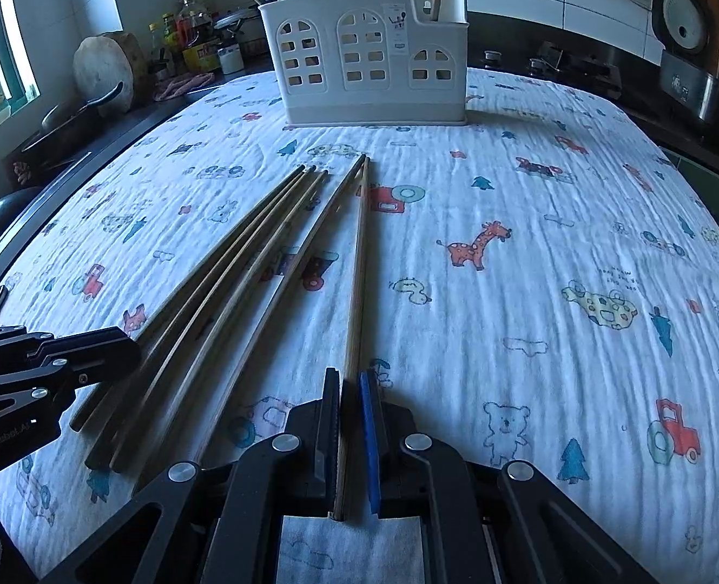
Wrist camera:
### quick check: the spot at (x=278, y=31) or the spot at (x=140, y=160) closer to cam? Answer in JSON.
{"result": "spot at (x=278, y=31)"}

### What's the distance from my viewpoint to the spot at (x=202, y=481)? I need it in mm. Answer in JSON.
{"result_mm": 61}

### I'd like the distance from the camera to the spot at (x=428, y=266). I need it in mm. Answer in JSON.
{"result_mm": 170}

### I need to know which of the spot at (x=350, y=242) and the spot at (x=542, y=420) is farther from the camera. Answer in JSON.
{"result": "spot at (x=350, y=242)"}

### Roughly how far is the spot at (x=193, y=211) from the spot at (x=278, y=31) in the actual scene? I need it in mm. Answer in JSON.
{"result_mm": 194}

